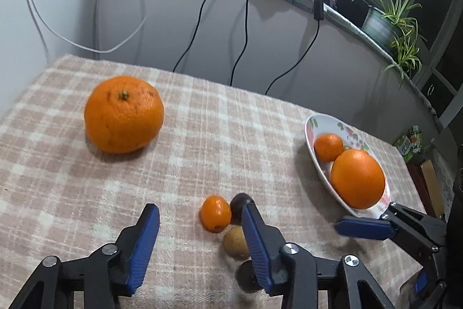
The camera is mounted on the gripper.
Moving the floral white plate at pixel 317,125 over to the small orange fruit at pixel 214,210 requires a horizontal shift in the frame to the left.
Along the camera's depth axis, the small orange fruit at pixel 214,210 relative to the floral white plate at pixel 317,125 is closer.
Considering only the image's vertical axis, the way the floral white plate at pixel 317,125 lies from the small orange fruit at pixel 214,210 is up.
